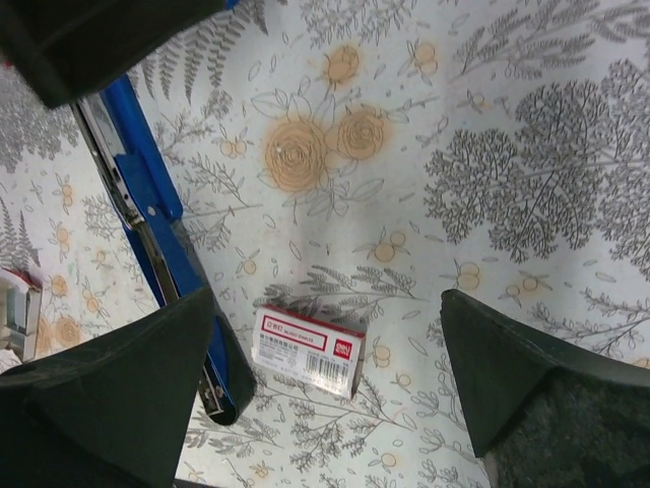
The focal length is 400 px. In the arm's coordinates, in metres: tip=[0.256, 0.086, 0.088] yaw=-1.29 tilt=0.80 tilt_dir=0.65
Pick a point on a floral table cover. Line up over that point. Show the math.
Floral table cover: pixel (373, 157)
Spot straight below the gripper: (381, 261)
Error right in the picture ≈ -0.005 m
Error up in the picture ≈ 0.059 m
Picture right, in the arm's axes = (cos(yaw), sin(yaw)) = (cos(-1.29), sin(-1.29)) = (0.277, -0.961)
Picture up, in the arm's axes = (-sin(yaw), cos(yaw)) = (0.961, 0.277)
Move = error right * picture right + error up * picture up = -0.005 * (0.277, -0.961) + 0.059 * (0.961, 0.277) = (0.055, 0.021) m
New position = tip + move = (0.256, 0.086) + (0.055, 0.021) = (0.311, 0.107) m
Length of the move = sqrt(0.055^2 + 0.021^2) = 0.059 m
Already lined up (within 0.02 m)? 0.059 >= 0.02, so no
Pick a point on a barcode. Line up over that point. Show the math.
Barcode: pixel (319, 365)
Spot straight below the gripper: (381, 261)
Error right in the picture ≈ -0.031 m
Error up in the picture ≈ -0.059 m
Picture right, in the arm's axes = (cos(yaw), sin(yaw)) = (cos(-1.29), sin(-1.29)) = (0.277, -0.961)
Picture up, in the arm's axes = (-sin(yaw), cos(yaw)) = (0.961, 0.277)
Move = error right * picture right + error up * picture up = -0.031 * (0.277, -0.961) + (-0.059) * (0.961, 0.277) = (-0.065, 0.013) m
New position = tip + move = (0.256, 0.086) + (-0.065, 0.013) = (0.191, 0.099) m
Length of the move = sqrt((-0.065)^2 + 0.013^2) = 0.066 m
Already lined up (within 0.02 m)? 0.066 >= 0.02, so no
